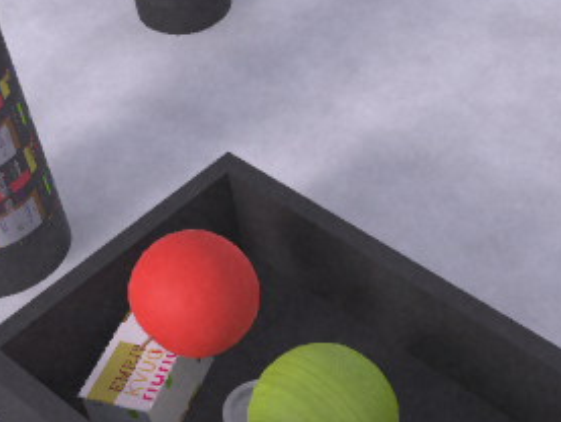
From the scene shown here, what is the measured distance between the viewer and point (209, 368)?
29.25 inches

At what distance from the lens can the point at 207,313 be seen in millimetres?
645

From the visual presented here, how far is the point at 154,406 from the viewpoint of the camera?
678 mm

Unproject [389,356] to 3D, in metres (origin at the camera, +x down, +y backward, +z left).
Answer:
(0.090, -0.731, -0.068)

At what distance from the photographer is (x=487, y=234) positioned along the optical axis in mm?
794

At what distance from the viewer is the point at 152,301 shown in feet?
2.131

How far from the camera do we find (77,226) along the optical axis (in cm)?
84.6

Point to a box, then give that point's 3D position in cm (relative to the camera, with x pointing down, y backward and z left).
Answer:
(140, 390), at (9.9, -68.1, 7.6)

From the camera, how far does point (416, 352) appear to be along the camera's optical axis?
2.371ft

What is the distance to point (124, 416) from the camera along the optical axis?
2.242 feet
